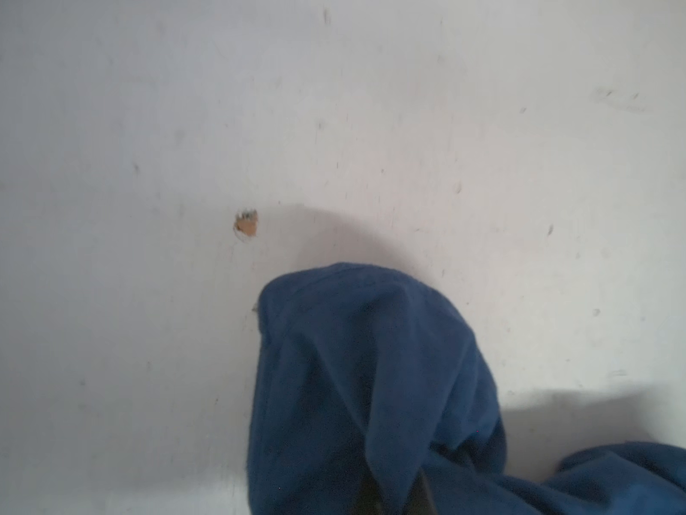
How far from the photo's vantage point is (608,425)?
0.133m

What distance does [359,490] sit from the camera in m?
0.064

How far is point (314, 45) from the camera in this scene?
0.465 ft

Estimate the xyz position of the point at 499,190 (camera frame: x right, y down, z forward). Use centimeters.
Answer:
(8.1, -3.2, 14.2)

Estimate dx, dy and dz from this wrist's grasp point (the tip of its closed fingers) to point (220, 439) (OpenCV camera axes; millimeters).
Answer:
(-58, 16, 27)

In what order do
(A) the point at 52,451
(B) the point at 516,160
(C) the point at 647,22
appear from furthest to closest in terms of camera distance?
(C) the point at 647,22 > (B) the point at 516,160 > (A) the point at 52,451

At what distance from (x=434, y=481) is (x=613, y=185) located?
6.86 inches

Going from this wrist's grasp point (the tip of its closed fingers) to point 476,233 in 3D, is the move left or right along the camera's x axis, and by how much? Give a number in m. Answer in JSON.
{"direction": "right", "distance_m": 0.058}

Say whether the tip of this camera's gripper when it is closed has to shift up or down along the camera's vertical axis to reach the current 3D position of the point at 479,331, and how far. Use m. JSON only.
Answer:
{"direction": "up", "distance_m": 0.021}

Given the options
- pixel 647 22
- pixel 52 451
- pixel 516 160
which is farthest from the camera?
pixel 647 22

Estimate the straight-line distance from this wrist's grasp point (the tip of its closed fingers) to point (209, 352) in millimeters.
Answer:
72

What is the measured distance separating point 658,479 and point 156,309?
0.229 meters

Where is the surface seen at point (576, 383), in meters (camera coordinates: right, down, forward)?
(0.118, 0.059, 0.133)

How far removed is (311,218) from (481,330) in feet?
0.308

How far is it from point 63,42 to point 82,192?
58 millimetres

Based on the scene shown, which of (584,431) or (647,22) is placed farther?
(647,22)

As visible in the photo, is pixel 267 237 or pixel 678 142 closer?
pixel 267 237

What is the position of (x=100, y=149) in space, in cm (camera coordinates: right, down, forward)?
(-9.7, -4.0, 12.7)

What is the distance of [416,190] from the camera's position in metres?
0.138

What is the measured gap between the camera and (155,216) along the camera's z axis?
4.97 inches

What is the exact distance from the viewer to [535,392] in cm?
13.1

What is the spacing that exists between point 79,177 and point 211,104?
5.8 centimetres

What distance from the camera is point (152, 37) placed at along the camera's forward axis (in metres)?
0.134

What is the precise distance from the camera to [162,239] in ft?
0.411

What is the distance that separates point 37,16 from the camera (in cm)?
13.1

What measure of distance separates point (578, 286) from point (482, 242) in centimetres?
5.7

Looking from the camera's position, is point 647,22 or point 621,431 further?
point 647,22
